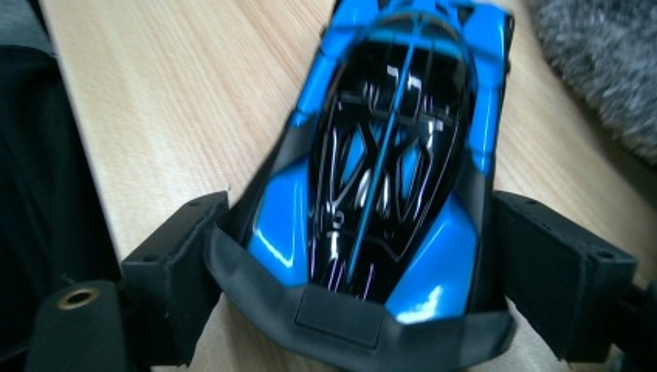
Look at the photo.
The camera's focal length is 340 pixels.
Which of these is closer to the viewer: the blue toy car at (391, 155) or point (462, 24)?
blue toy car at (391, 155)

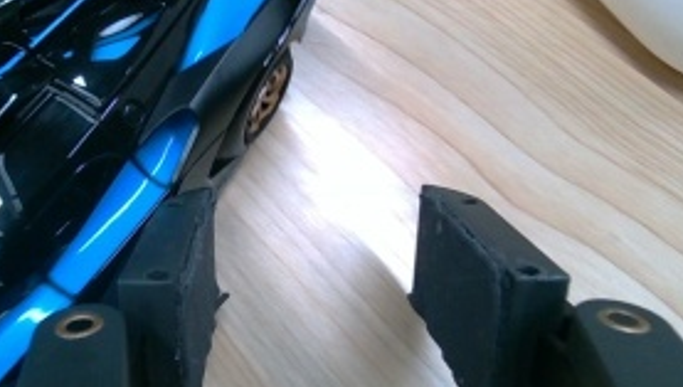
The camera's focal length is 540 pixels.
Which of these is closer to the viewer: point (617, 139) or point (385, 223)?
point (385, 223)

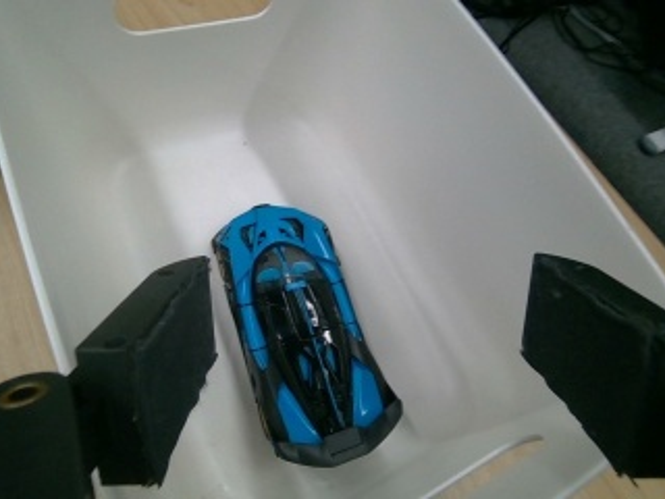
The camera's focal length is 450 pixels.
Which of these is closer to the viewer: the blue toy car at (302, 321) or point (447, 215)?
blue toy car at (302, 321)

